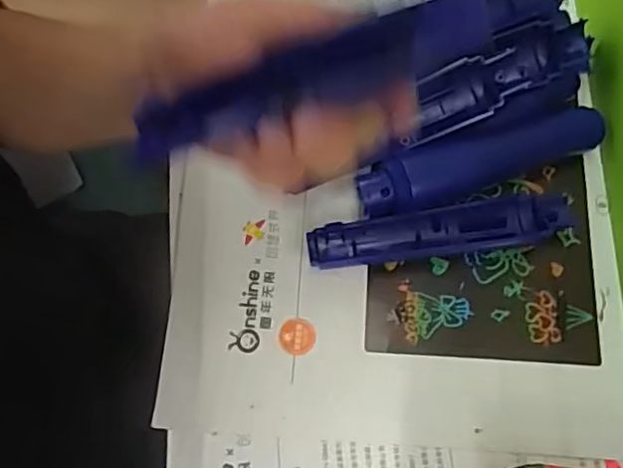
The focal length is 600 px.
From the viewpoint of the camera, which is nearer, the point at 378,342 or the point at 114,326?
the point at 378,342

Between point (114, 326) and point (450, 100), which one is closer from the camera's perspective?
point (450, 100)

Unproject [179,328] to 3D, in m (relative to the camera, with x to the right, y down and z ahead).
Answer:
(-0.083, 0.059, 0.380)

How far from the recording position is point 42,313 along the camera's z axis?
17.36 inches

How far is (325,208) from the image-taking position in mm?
404

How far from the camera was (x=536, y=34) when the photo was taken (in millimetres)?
385

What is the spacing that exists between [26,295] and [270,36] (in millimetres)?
293

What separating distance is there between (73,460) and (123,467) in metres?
0.04

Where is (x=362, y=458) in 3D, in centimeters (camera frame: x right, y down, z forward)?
(3.0, 13.3, 35.7)

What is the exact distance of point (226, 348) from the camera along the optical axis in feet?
1.23

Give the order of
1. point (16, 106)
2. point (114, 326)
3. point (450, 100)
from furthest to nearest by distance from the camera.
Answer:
point (114, 326) → point (450, 100) → point (16, 106)

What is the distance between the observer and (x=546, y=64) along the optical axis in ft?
1.29

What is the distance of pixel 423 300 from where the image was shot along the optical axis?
1.267 ft

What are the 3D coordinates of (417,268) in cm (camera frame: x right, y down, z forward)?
(6.9, 2.2, 39.1)

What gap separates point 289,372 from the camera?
1.218ft

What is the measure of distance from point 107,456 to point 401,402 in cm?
22.5

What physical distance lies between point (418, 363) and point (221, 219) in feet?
0.52

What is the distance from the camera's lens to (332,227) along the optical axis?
39.0cm

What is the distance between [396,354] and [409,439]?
0.05 metres

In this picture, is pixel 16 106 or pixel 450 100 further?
pixel 450 100

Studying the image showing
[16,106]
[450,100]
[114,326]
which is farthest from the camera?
[114,326]

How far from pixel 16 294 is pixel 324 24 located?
0.32 m

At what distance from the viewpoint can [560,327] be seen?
0.38 meters
